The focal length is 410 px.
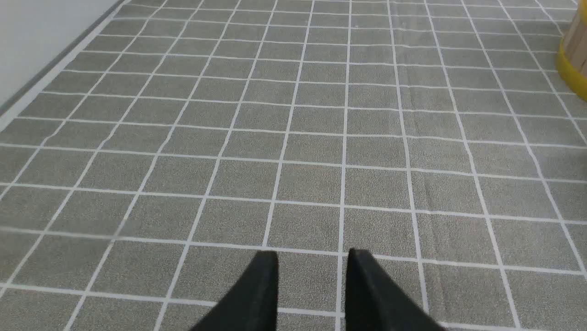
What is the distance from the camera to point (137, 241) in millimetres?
267

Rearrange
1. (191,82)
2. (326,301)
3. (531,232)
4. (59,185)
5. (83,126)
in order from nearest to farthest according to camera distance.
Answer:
(326,301) → (531,232) → (59,185) → (83,126) → (191,82)

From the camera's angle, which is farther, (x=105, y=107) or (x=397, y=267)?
(x=105, y=107)

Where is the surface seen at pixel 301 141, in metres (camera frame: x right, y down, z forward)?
(0.006, -0.020, 0.340)

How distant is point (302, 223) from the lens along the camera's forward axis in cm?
27.6

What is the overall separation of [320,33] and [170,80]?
0.184m

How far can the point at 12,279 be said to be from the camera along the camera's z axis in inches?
9.71

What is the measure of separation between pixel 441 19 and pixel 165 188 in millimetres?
397

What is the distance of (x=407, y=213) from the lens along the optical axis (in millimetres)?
282

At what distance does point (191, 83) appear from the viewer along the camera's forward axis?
0.408m

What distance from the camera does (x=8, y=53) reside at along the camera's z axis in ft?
1.300

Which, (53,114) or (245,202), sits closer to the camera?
(245,202)

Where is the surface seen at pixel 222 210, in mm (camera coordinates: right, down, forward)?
(-48, 31, 285)

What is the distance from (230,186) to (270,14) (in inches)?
12.05

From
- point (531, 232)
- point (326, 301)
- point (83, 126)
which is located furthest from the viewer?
point (83, 126)

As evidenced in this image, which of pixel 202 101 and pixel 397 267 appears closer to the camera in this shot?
pixel 397 267

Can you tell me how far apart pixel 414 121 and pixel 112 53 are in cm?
32.6

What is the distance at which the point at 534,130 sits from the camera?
347 mm

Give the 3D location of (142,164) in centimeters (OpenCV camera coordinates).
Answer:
(-11.6, -0.1, 32.1)

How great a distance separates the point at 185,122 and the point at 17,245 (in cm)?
15.4

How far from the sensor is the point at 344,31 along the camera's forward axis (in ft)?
1.608

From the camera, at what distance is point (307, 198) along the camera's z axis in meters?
0.293

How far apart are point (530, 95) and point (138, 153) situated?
0.353 meters
